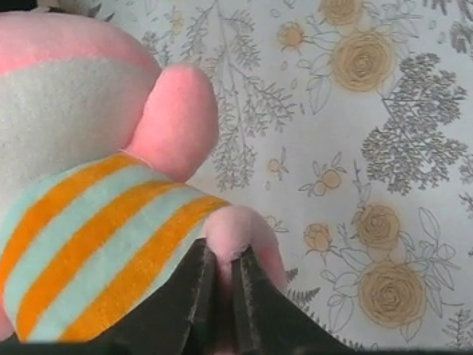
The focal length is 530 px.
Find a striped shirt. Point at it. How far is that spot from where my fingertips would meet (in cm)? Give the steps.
Where the fingertips would meet: pixel (223, 253), depth ≈ 14.9 cm
Striped shirt: pixel (100, 232), depth ≈ 15.2 cm
Forward = object depth − fingertip depth = 15.2 − 14.9 = 0.3 cm
Right of the fingertips ≈ -3.6 cm
Down from the fingertips ≈ -0.6 cm
Distance = √(forward² + right² + down²) = √(0.3² + (-3.6)² + (-0.6)²) = 3.7 cm
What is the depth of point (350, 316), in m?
0.33
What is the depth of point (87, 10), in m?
0.46
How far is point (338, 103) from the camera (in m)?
0.34
